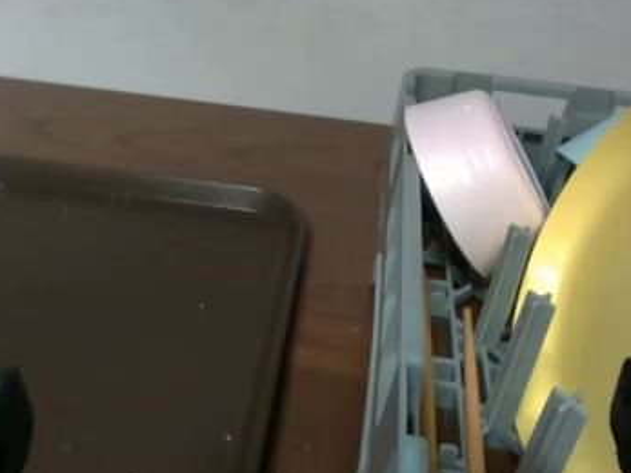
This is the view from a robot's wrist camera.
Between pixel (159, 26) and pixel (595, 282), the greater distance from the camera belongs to pixel (159, 26).
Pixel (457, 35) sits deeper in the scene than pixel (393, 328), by 31.3 cm.
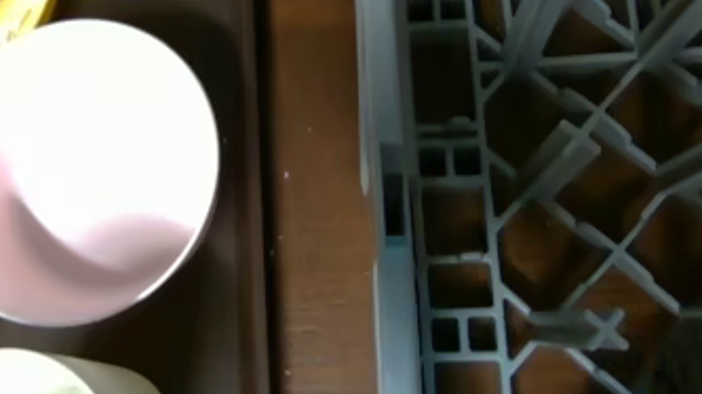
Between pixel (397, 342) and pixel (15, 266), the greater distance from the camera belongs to pixel (15, 266).
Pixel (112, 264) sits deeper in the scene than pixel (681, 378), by 20.1 cm.
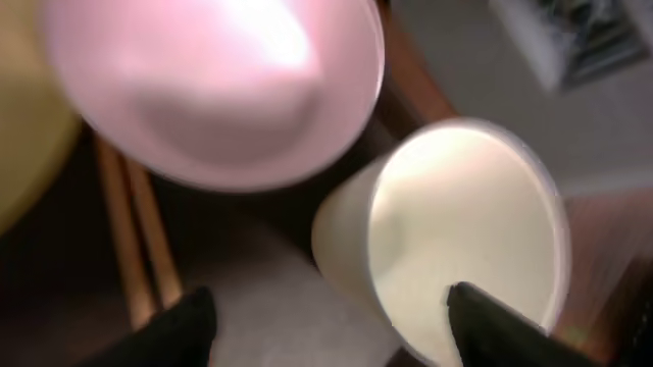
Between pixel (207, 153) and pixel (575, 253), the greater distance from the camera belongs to pixel (575, 253).
